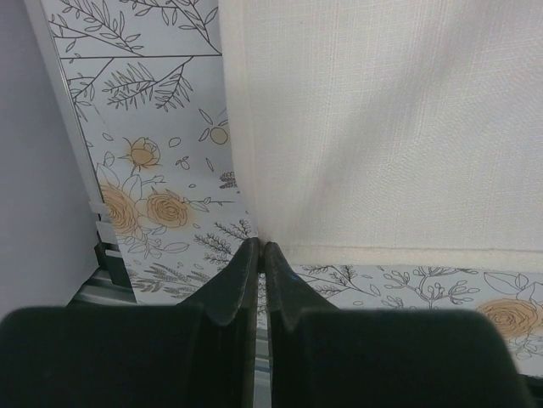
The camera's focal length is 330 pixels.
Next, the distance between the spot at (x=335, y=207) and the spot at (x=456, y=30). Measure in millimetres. I'd say 78 mm.
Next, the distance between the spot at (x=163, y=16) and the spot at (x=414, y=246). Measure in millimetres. I'd say 153 mm.
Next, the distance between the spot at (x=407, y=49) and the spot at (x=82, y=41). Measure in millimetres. I'd say 143 mm.
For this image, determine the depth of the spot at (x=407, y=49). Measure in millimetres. Maybe 114 mm.
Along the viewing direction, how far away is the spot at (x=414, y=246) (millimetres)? Somewhere near 158 mm.
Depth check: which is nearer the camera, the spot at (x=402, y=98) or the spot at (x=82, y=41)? It looks like the spot at (x=402, y=98) is nearer.
